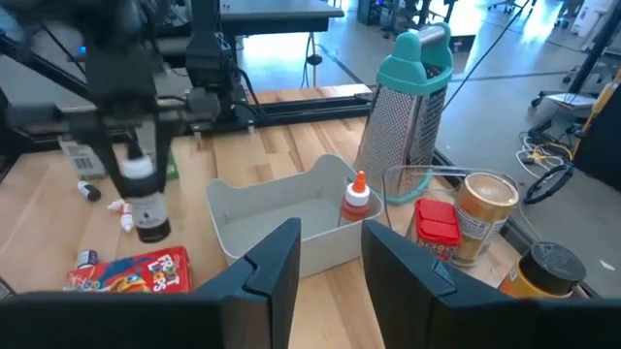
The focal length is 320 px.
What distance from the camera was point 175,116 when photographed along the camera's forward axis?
320 mm

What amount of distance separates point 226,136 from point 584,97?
3.28 meters

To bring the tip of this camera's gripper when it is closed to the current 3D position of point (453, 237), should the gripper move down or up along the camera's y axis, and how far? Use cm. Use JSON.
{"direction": "down", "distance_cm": 4.7}

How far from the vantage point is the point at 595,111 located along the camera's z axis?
2192 mm

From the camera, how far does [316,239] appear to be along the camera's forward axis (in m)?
0.35

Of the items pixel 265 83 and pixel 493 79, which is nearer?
pixel 265 83

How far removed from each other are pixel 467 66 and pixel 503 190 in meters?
3.89

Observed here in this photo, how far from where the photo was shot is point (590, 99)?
258.1 centimetres

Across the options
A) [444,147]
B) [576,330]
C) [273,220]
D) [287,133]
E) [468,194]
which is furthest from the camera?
[444,147]

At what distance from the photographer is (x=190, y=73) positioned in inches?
22.59

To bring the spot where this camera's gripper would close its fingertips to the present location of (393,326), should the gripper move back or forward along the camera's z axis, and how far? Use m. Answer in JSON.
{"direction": "back", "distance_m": 0.031}

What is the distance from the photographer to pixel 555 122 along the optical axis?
8.242 feet

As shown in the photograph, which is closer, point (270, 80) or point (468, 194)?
point (468, 194)

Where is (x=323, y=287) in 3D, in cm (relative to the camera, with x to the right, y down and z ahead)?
(1.9, 13.4, 38.0)

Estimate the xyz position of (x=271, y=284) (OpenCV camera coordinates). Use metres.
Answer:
(-0.007, 0.022, 0.063)

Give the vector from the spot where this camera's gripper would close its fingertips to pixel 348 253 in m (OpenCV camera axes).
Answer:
(0.041, 0.079, 0.290)

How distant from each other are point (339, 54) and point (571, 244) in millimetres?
2976

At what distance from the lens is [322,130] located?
0.68m

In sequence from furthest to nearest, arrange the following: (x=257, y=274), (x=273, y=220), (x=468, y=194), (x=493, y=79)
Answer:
(x=493, y=79) > (x=273, y=220) > (x=468, y=194) > (x=257, y=274)

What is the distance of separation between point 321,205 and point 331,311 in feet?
0.57

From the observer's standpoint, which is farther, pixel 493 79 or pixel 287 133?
pixel 493 79

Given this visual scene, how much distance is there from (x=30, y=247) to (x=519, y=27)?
636.4 centimetres

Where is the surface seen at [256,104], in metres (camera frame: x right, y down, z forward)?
(-0.114, -0.161, 0.702)

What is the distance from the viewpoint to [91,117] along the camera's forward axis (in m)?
0.29

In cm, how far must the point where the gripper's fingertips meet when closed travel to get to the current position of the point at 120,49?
25.5

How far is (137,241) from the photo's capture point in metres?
0.42

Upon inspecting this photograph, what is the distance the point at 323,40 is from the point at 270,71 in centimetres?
144.5
